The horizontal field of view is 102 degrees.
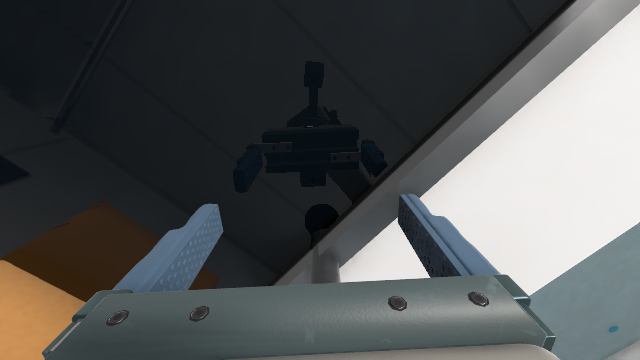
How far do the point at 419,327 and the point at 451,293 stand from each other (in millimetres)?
15

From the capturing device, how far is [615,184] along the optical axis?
211mm

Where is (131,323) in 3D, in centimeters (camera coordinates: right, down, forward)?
(-4.7, 3.5, 6.4)

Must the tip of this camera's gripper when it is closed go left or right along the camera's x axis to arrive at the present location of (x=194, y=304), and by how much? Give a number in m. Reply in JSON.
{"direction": "left", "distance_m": 0.027}

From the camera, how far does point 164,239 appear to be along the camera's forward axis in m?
0.122

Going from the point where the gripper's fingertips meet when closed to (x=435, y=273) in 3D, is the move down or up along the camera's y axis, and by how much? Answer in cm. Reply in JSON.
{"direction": "down", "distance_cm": 2.0}

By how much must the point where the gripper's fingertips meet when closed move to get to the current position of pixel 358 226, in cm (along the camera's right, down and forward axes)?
(3.5, 1.4, 2.8)

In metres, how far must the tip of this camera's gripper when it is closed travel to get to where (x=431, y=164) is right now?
0.088

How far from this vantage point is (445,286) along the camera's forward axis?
7.1cm

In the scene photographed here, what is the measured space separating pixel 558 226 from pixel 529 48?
157 mm

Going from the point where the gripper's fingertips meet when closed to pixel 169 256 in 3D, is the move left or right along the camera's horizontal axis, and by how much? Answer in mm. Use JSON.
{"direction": "left", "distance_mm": 58}

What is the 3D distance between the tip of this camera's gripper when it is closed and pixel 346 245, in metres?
0.052

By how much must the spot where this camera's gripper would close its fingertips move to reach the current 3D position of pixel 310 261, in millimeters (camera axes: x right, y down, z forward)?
(-1, 44, 42)

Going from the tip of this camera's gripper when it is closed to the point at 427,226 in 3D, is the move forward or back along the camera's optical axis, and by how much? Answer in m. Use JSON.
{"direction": "back", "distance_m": 0.039}

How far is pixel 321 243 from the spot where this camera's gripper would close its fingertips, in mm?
58

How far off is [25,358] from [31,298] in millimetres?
44

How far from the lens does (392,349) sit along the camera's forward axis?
0.057m

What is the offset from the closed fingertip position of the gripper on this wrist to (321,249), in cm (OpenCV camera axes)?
(0.8, 3.4, 4.1)

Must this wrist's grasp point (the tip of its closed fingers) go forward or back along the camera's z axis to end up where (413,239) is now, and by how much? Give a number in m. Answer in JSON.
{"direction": "back", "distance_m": 0.026}

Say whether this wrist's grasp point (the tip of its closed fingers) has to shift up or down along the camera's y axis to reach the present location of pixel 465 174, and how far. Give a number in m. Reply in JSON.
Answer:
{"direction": "up", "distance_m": 0.025}
